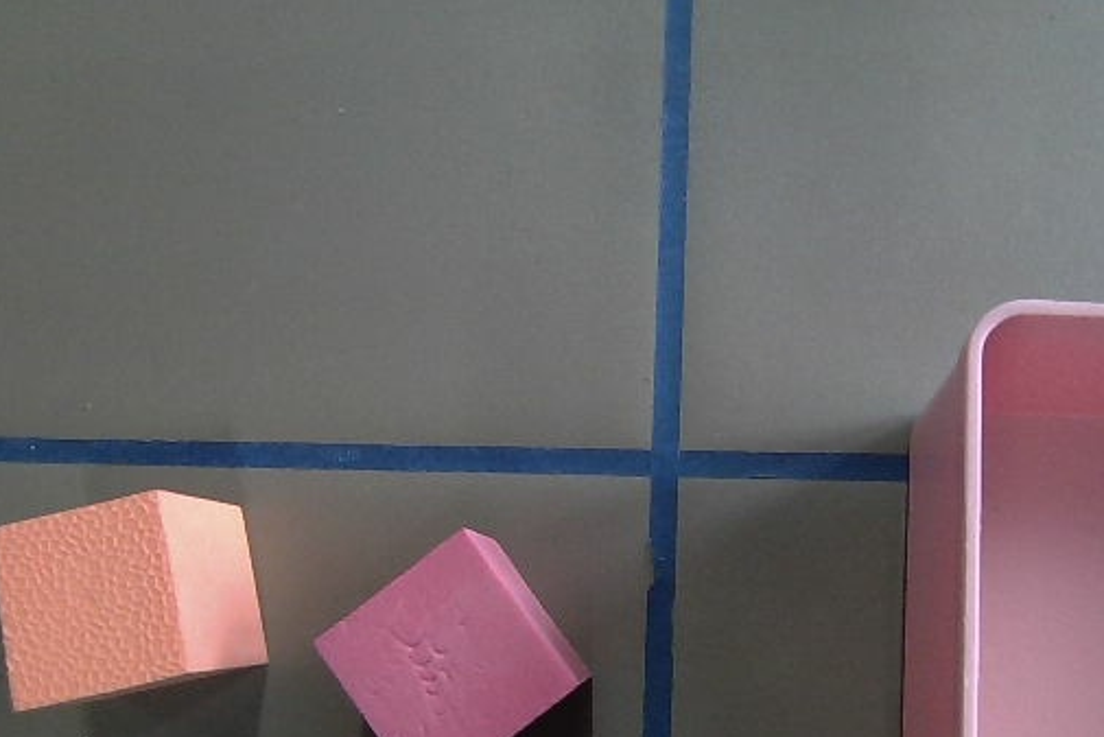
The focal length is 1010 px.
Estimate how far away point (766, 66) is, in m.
0.381
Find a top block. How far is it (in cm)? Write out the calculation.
Location: (125, 595)
Edges: (106, 504), (143, 687)
Apparent size = √((143 - 106)² + (687 - 504)²) = 187 px
True size ≈ 5.9 cm
Distance from the camera = focal length · true size / apparent size = 1010 · 5.9 / 187 = 31.9 cm
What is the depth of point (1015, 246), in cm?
36.7
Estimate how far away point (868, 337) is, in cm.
36.8
